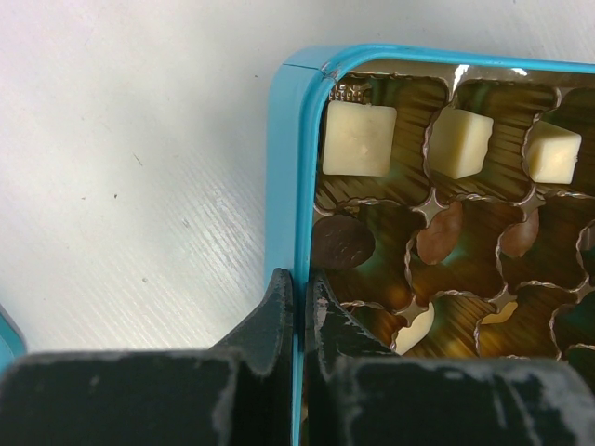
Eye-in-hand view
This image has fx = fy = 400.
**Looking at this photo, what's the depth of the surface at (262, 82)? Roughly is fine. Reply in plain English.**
In this image, the depth of the surface at (262, 82) is roughly 22 cm.

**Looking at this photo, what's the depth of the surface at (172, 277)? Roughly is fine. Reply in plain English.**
In this image, the depth of the surface at (172, 277) is roughly 24 cm.

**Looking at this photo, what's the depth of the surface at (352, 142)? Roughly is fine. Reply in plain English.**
In this image, the depth of the surface at (352, 142) is roughly 15 cm.

